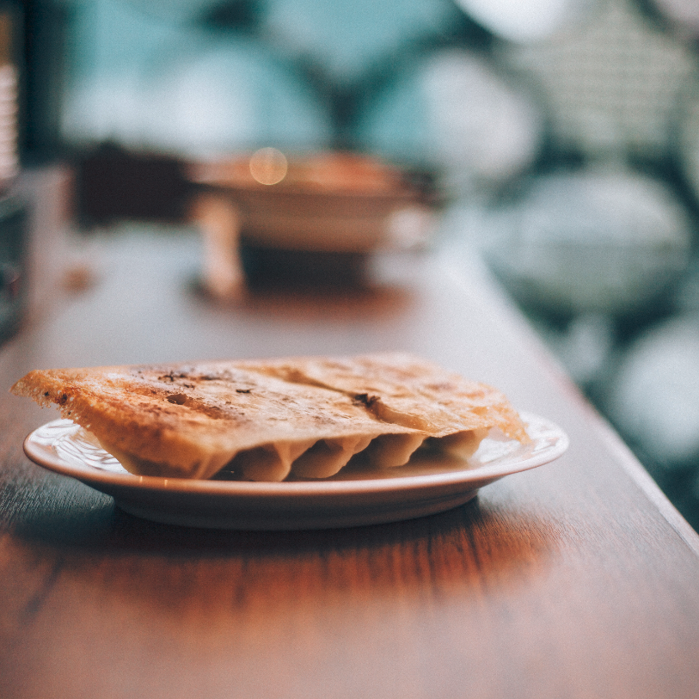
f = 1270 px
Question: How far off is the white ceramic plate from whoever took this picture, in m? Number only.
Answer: 0.419

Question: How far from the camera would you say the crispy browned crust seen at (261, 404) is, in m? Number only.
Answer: 0.463

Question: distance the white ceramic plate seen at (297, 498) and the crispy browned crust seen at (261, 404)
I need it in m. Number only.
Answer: 0.054

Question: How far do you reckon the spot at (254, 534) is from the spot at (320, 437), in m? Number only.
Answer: 0.041

